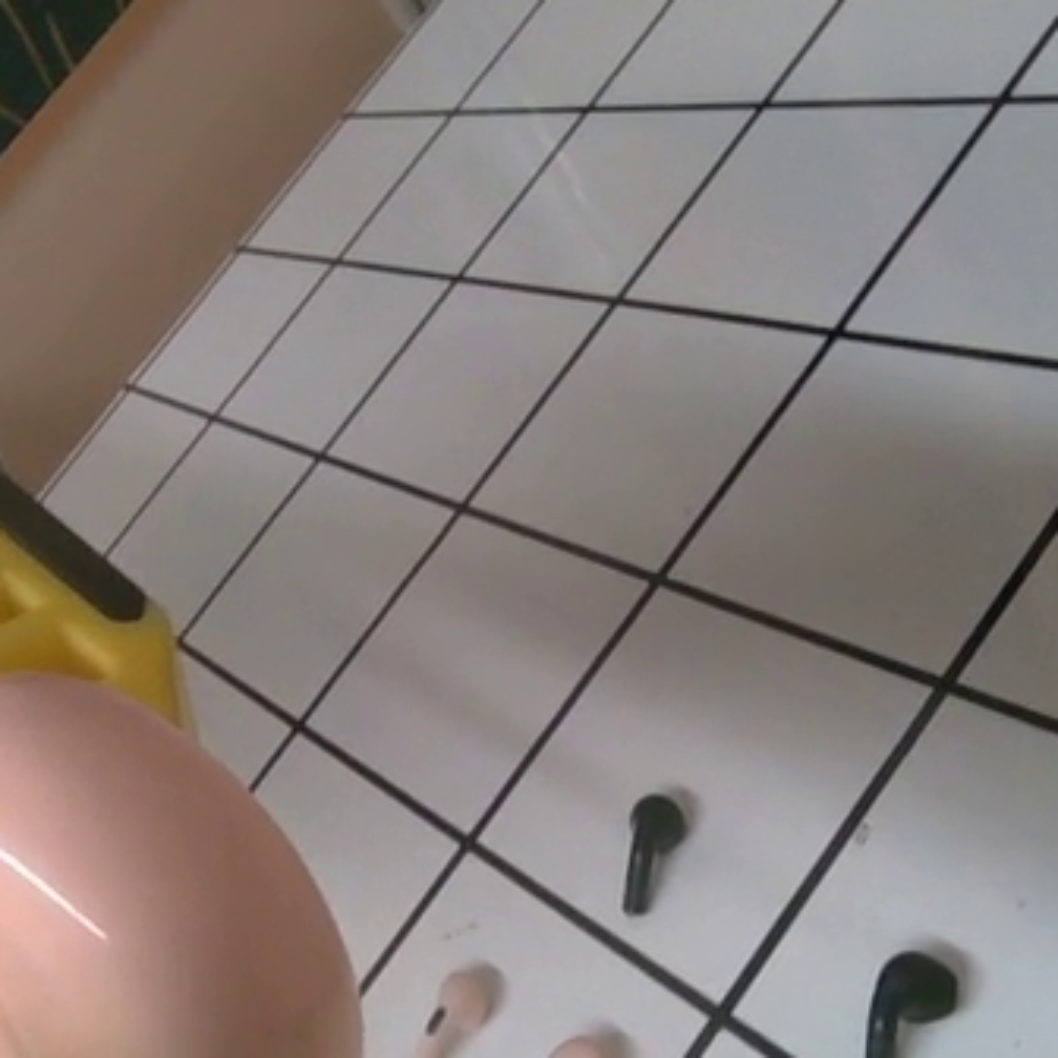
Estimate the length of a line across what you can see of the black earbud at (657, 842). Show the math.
Real size ≈ 2.7 cm
Endpoints: (652, 894), (662, 794)
Size in the image = √((662 - 652)² + (894 - 794)²) = 100 px
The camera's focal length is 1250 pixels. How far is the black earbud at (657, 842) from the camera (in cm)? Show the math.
Distance from the camera = focal length · real size / size in the image = 1250 · 2.7 / 100 = 33.8 cm
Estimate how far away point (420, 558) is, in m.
0.460
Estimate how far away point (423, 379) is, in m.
0.520
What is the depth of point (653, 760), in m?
0.352
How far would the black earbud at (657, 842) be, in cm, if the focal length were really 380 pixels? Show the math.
Distance from the camera = focal length · real size / size in the image = 380 · 2.7 / 100 = 10.3 cm
